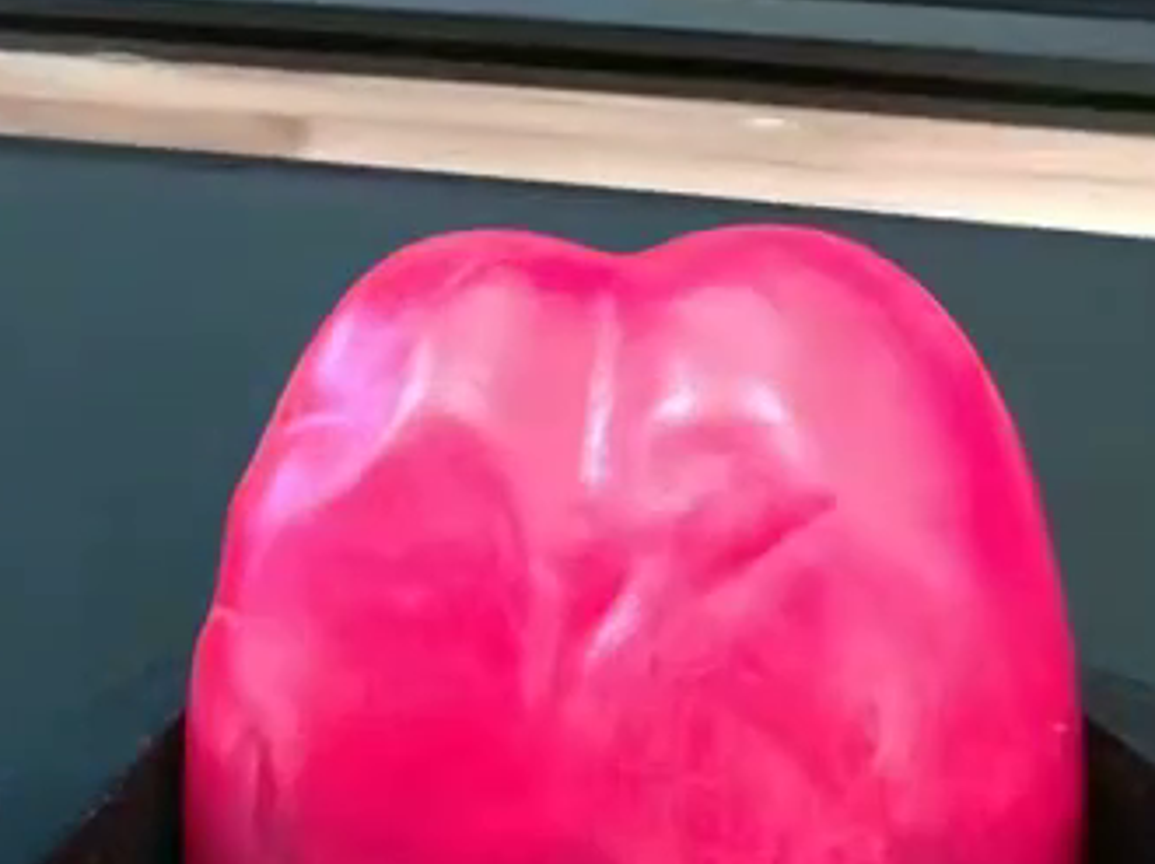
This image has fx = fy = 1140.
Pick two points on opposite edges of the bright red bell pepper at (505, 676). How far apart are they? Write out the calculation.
Real size ≈ 6.2 cm
Edge pixels: (194, 676), (1072, 676)
Apparent size = 1072 - 194 = 878 px
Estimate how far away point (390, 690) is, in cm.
7.4
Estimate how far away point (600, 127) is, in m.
0.190
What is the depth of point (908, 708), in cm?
7.4
